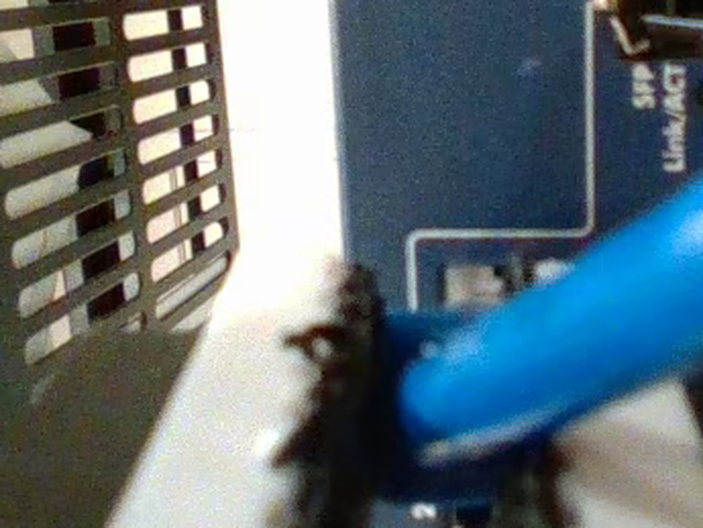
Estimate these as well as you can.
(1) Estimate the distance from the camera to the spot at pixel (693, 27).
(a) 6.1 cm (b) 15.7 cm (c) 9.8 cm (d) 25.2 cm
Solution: c
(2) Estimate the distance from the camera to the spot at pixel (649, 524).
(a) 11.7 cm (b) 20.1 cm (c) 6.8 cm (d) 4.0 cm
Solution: c
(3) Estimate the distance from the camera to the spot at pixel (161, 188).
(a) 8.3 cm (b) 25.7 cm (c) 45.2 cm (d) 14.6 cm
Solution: c
